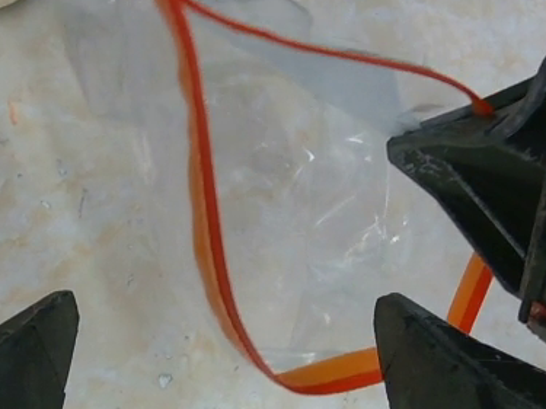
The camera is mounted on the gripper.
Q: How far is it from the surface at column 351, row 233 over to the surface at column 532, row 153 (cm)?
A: approx 26.2cm
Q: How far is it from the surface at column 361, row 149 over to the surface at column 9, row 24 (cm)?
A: approx 26.2cm
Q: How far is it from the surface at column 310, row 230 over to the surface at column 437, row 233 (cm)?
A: approx 11.3cm
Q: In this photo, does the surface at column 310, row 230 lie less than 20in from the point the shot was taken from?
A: Yep.
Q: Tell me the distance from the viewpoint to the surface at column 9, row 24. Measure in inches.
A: 13.8in, roughly.
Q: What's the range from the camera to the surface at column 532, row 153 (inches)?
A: The depth is 6.5in.
